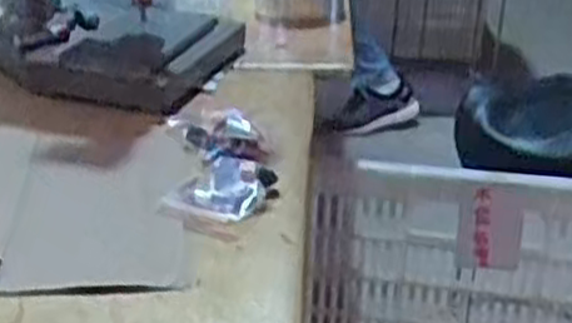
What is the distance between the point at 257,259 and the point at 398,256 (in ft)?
1.310

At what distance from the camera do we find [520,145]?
1.416m

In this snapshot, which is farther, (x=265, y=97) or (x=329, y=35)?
(x=329, y=35)

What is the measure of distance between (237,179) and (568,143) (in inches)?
36.15

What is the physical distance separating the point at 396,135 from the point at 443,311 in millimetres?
1691

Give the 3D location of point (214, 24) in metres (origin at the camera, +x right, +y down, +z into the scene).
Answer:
(-0.067, -0.129, 0.871)

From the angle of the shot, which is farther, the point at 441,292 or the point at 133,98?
the point at 441,292

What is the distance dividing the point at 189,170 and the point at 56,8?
0.294 m

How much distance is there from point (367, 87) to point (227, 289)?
1933 millimetres

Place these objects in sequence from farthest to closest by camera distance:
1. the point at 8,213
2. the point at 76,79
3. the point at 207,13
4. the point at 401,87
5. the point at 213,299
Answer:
the point at 401,87 > the point at 207,13 > the point at 76,79 > the point at 8,213 > the point at 213,299

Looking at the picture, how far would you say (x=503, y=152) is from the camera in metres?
1.448

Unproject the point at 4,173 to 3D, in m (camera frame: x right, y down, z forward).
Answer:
(-0.196, 0.008, 0.630)

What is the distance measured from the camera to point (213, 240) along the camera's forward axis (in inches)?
22.45

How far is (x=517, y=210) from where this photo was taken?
2.964 feet

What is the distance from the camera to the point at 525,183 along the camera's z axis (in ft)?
2.923

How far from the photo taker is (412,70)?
2438 mm

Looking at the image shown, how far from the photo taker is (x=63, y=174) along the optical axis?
2.077ft

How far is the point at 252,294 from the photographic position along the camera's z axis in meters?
0.521

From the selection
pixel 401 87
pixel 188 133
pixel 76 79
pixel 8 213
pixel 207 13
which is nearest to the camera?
pixel 8 213

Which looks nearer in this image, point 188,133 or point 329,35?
point 188,133

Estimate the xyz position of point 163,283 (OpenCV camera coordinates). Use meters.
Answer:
(-0.071, 0.071, 0.530)

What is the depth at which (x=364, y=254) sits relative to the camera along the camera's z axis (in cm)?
93.7

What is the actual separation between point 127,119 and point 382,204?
0.948 ft
